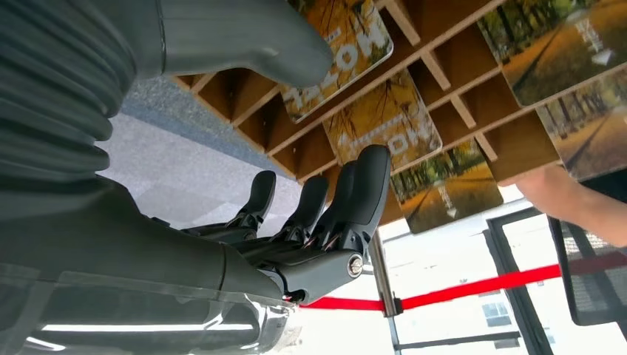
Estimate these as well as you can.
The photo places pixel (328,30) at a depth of 11.7 cm.
